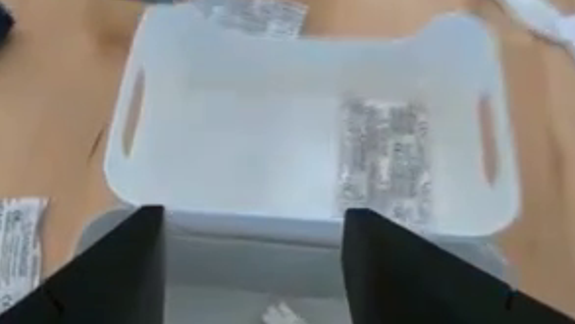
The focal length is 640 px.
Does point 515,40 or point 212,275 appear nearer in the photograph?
point 212,275

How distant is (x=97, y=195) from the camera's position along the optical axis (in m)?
0.386

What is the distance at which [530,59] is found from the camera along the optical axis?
1.507ft

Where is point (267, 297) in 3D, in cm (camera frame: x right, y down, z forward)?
(-1.2, 7.4, 35.6)

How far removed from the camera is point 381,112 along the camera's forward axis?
0.420 meters

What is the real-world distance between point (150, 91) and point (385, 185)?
15.2cm

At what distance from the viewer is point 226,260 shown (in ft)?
1.087

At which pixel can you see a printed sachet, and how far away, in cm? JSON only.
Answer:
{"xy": [381, 152], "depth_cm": 40.5}

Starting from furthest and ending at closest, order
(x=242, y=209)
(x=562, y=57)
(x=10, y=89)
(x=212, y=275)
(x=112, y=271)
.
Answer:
(x=562, y=57), (x=10, y=89), (x=242, y=209), (x=212, y=275), (x=112, y=271)

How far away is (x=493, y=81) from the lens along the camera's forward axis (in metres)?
0.353

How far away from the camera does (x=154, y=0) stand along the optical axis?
234mm

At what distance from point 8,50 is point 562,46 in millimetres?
395

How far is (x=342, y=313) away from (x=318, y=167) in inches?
3.51

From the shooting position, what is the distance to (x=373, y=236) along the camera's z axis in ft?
0.316

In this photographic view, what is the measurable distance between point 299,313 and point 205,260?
60 mm

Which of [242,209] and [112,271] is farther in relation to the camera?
[242,209]

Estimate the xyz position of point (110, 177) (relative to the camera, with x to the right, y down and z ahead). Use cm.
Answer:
(-8.6, 0.8, 30.0)

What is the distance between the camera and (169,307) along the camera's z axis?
1.147ft
